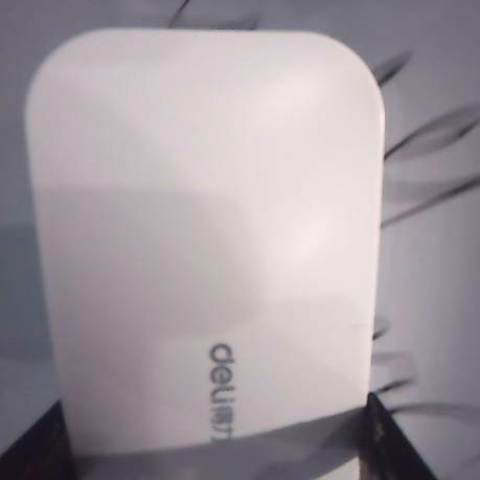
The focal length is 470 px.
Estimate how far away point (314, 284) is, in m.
0.091
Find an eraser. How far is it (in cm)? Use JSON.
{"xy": [208, 249], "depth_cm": 8.7}
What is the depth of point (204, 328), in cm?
9.0
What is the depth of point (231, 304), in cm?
9.0
